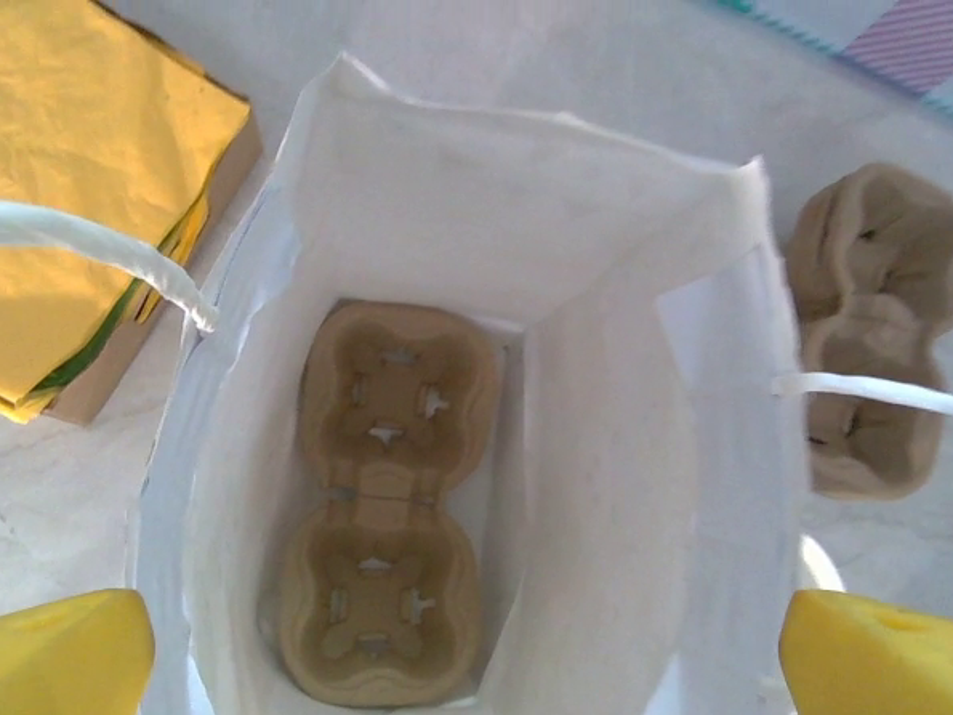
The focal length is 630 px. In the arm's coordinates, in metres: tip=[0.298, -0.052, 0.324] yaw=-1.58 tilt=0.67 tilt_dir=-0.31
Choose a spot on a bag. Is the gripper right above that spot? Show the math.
Bag: at (631, 481)
Spot straight below the gripper: (354, 537)
Error right in the picture ~ 0.093 m
Error up in the picture ~ 0.025 m
Picture right, in the arm's axes = (cos(yaw), sin(yaw)) = (cos(-1.58), sin(-1.58)) = (-0.009, -1.000)
Picture up, in the arm's axes = (-sin(yaw), cos(yaw)) = (1.000, -0.009)
Move = error right * picture right + error up * picture up = 0.093 * (-0.009, -1.000) + 0.025 * (1.000, -0.009) = (0.024, -0.093) m
Target = tip + move = (0.298, -0.052) + (0.024, -0.093) = (0.322, -0.145) m
Distance to move = sqrt(0.024**2 + (-0.093)**2) = 0.096 m
Lined up (within 0.02 m)? 0.096 >= 0.02, so no
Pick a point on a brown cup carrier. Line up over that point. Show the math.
Brown cup carrier: at (383, 505)
Spot straight below the gripper: (354, 537)
Error right in the picture ~ 0.015 m
Error up in the picture ~ 0.017 m
Picture right, in the arm's axes = (cos(yaw), sin(yaw)) = (cos(-1.58), sin(-1.58)) = (-0.009, -1.000)
Picture up, in the arm's axes = (-sin(yaw), cos(yaw)) = (1.000, -0.009)
Move = error right * picture right + error up * picture up = 0.015 * (-0.009, -1.000) + 0.017 * (1.000, -0.009) = (0.017, -0.015) m
Target = tip + move = (0.298, -0.052) + (0.017, -0.015) = (0.315, -0.067) m
Distance to move = sqrt(0.017**2 + (-0.015)**2) = 0.023 m
Lined up to begin with (within 0.02 m)? 0.023 >= 0.02, so no
